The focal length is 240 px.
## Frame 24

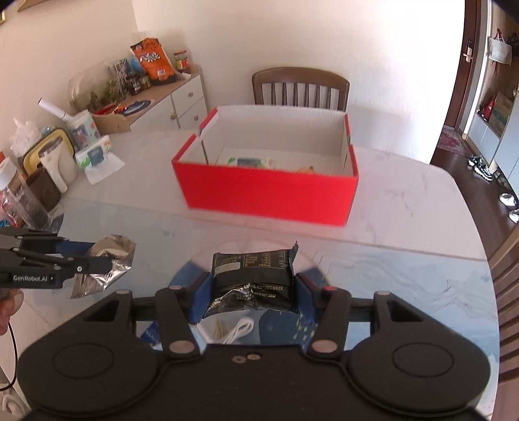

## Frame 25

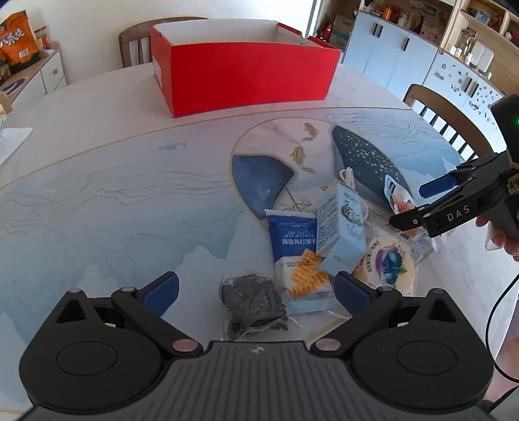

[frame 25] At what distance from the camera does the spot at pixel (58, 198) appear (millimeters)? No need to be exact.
205 millimeters from the camera.
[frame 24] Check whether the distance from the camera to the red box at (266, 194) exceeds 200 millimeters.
Yes.
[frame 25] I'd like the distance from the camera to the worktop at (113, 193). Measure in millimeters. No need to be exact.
Approximately 220 millimeters.
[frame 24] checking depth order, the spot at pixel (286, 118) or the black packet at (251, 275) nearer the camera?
It's the black packet at (251, 275).
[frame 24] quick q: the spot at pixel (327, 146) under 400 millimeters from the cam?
No.
